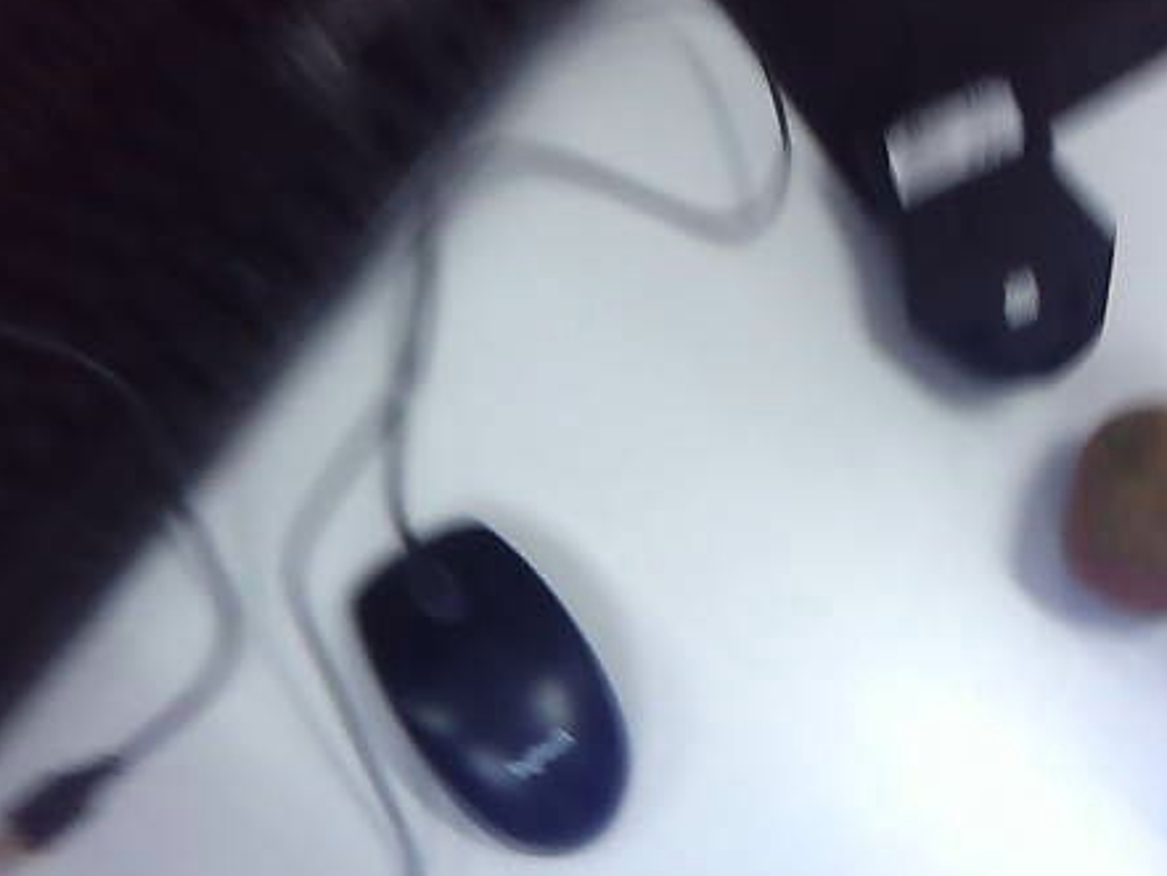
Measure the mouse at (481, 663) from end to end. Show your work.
Real size ≈ 10.8 cm
Edge pixels: (406, 550), (595, 834)
Size in the image = √((595 − 406)² + (834 − 550)²) = 341 px
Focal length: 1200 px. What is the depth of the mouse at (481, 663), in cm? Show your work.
Distance = focal length × real size / size in the image = 1200 × 10.8 / 341 = 38.0 cm
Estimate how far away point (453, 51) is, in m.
0.414
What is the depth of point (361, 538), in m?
0.405
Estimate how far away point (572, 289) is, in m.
0.435
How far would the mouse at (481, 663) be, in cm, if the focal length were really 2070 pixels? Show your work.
Distance = focal length × real size / size in the image = 2070 × 10.8 / 341 = 65.6 cm
